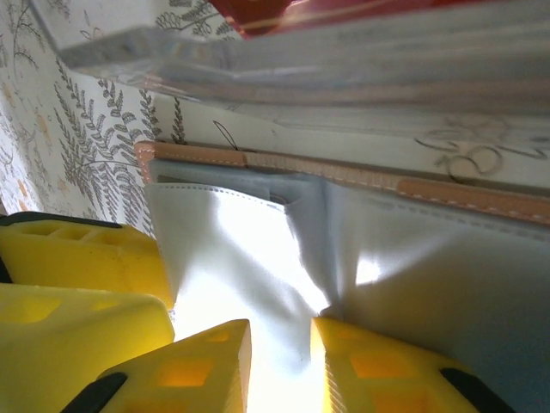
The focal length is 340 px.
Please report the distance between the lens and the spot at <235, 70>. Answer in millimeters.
83 millimeters
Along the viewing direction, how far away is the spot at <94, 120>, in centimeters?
15.8 centimeters
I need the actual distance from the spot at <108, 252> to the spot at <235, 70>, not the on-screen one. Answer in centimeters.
7.2 centimeters
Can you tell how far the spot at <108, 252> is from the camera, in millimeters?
110 millimeters
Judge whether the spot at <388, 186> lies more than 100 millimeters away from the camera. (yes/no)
no
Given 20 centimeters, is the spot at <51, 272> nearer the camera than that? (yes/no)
yes
